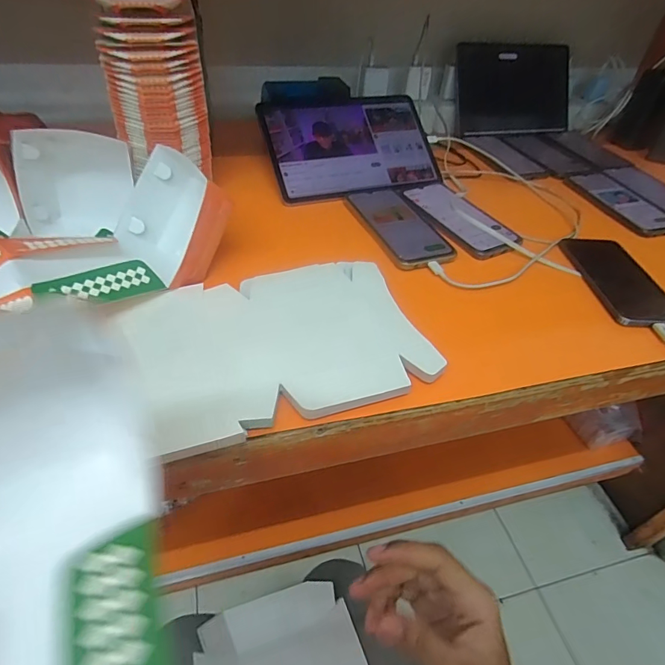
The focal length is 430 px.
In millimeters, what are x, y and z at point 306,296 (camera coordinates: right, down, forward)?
(-26, -36, 430)

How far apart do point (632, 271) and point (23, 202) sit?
2.306ft

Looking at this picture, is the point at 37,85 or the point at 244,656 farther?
the point at 37,85

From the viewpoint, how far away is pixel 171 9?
1.481ft

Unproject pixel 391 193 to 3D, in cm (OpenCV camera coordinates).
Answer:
(8.2, -19.4, 59.8)

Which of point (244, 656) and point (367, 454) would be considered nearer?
point (367, 454)

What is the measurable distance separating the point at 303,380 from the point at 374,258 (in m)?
0.194

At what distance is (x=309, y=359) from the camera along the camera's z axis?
387 mm

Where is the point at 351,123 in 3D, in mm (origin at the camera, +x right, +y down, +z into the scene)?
(28, -304, 627)

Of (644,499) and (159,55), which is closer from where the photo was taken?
(159,55)

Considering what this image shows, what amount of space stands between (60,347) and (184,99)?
0.329m

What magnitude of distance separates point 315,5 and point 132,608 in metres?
0.831

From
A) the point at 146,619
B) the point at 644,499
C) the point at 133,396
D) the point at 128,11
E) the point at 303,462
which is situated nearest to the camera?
the point at 146,619

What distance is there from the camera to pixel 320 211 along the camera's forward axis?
1.839ft

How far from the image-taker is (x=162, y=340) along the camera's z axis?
37.0 cm

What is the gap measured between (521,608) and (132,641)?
1063mm

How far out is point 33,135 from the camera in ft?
1.456

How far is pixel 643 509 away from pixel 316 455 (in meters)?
1.178

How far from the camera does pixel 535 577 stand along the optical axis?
1013 mm

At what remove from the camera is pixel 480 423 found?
401 millimetres

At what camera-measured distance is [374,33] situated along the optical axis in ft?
2.304

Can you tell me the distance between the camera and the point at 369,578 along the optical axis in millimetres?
270

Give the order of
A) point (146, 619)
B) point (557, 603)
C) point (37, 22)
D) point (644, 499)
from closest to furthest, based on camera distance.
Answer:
point (146, 619)
point (37, 22)
point (557, 603)
point (644, 499)
